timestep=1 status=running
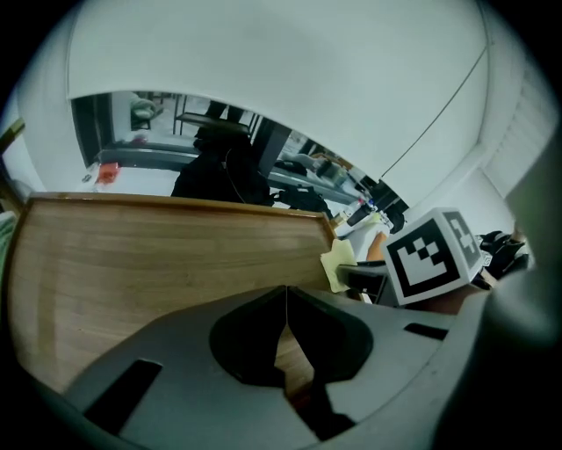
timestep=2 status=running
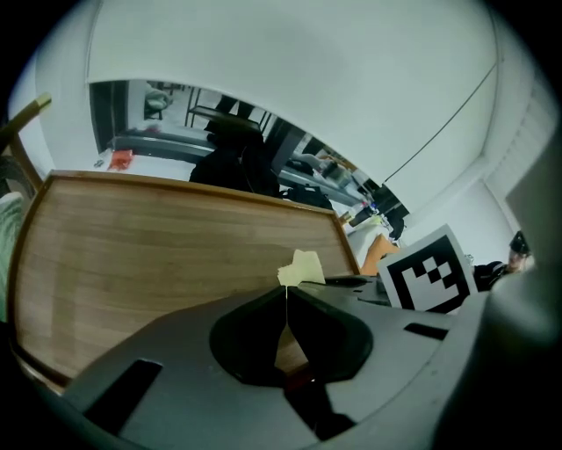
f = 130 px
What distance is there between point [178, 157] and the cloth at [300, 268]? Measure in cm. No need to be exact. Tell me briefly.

From point [178, 157] to the cloth at [300, 268] it is 72 cm.

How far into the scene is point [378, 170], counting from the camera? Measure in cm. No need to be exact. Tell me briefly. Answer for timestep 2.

Point [378, 170] lies at roughly 75 cm from the camera.

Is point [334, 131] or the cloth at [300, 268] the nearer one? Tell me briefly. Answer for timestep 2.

Between point [334, 131] and the cloth at [300, 268], the lens is nearest to the cloth at [300, 268].

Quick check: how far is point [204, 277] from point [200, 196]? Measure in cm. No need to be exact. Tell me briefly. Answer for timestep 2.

Straight-line distance, point [204, 277] to point [200, 196]: 12 cm.

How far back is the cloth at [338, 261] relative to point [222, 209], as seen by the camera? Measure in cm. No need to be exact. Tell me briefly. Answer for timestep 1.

How much farther the cloth at [338, 261] is than point [222, 209] from the camera: 3 cm.

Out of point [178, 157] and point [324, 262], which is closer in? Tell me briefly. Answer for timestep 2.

Depth-wise, of point [178, 157] and point [324, 262], the nearer is point [324, 262].

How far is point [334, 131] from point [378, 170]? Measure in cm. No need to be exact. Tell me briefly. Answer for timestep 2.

Measured point to point, point [334, 131] and point [378, 170] are 50 cm apart.

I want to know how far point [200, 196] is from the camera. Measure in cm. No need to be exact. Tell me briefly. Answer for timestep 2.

Seen from the camera, point [200, 196] lies at a depth of 18 cm.

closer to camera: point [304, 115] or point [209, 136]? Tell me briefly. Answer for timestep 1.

Between point [304, 115] and point [209, 136], the one that comes first in depth is point [304, 115].

